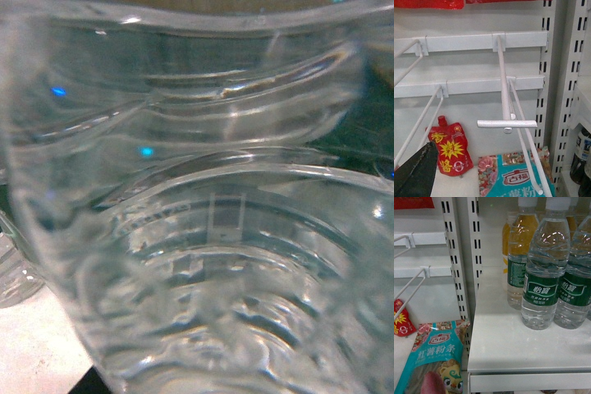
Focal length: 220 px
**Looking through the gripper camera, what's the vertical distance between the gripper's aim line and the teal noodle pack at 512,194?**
Looks like 14.4 inches down.

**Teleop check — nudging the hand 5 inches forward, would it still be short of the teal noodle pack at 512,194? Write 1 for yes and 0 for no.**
1

